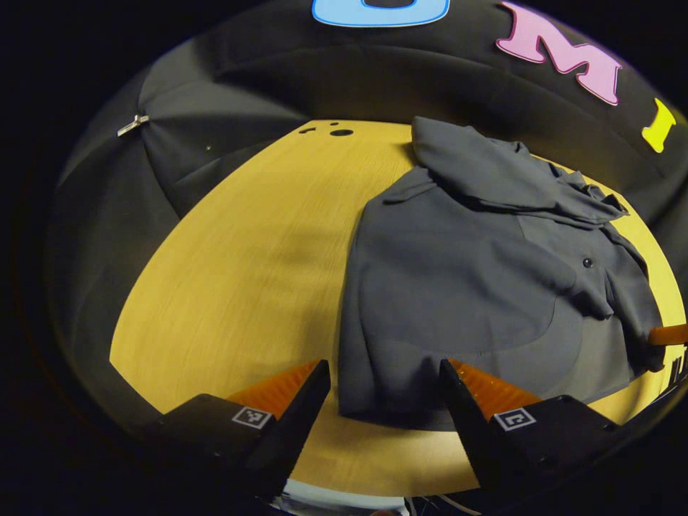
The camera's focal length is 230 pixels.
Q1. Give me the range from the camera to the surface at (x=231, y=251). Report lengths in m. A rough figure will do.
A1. 0.23 m

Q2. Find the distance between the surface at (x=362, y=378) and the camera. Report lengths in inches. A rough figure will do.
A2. 5 in

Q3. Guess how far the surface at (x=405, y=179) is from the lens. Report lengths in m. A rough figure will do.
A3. 0.28 m

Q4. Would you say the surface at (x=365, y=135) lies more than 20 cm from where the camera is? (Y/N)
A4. Y

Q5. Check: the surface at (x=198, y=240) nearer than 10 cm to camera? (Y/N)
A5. N

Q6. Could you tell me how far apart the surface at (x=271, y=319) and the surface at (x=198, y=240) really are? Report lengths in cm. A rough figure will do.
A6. 17 cm

